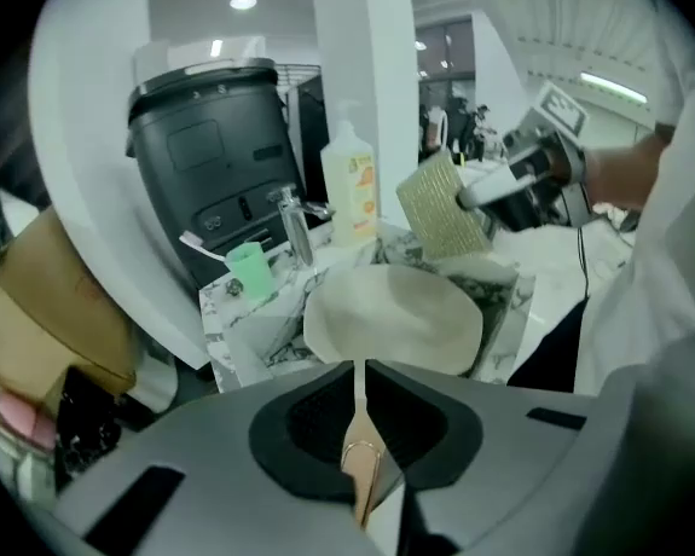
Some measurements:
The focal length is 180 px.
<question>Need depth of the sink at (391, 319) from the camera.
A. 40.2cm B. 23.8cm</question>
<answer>A</answer>
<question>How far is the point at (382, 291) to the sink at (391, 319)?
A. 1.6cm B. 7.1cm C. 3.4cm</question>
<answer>B</answer>
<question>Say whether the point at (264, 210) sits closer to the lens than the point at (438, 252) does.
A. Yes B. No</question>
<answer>B</answer>
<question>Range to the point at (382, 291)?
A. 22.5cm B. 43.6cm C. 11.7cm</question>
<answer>B</answer>
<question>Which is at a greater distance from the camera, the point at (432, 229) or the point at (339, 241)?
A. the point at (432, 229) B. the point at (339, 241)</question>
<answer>B</answer>
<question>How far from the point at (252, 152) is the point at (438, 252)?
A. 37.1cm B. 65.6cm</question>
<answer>B</answer>
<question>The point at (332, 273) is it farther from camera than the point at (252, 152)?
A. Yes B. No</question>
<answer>B</answer>
